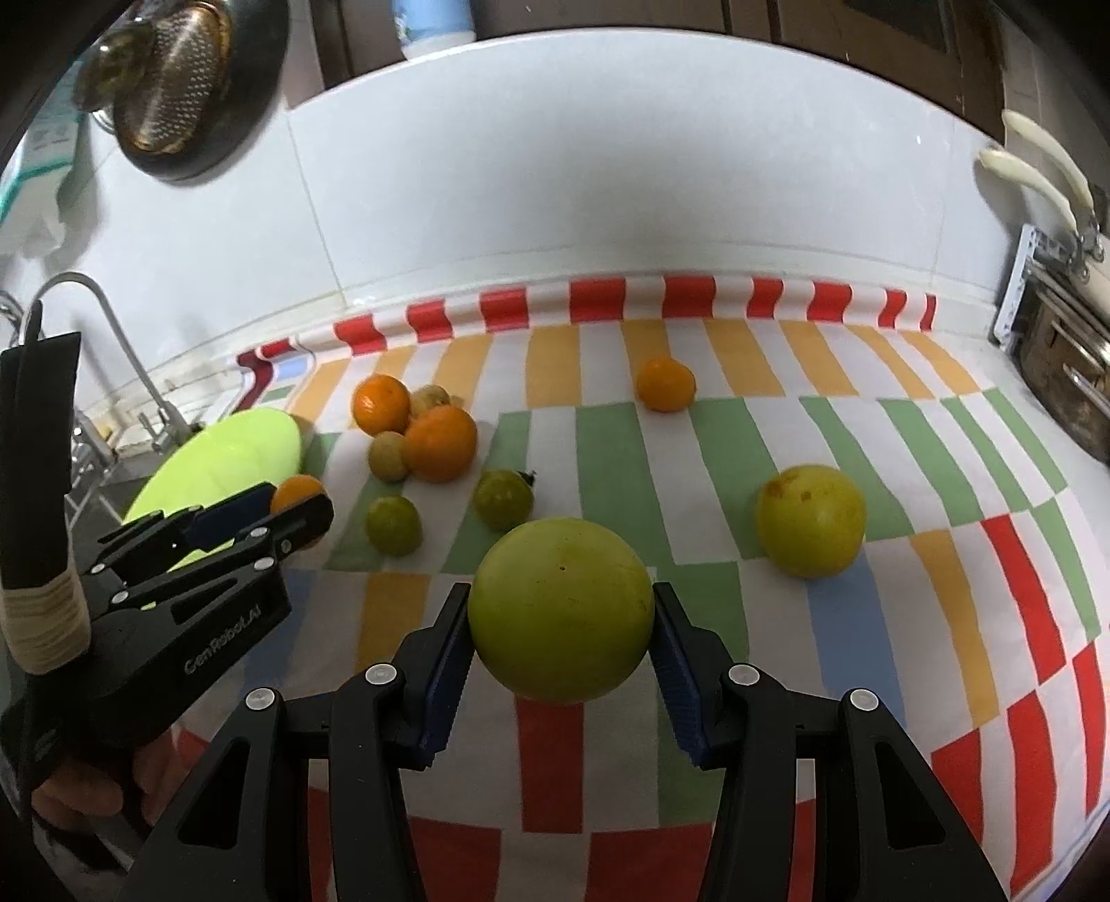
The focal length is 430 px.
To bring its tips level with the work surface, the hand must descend five centimetres.
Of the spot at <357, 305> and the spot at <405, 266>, the spot at <405, 266> is higher.
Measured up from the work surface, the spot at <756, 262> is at five centimetres.
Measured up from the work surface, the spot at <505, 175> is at thirteen centimetres.
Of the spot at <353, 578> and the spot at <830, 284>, the spot at <830, 284> is higher.
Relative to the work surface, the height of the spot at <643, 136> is fifteen centimetres.
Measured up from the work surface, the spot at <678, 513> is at zero centimetres.
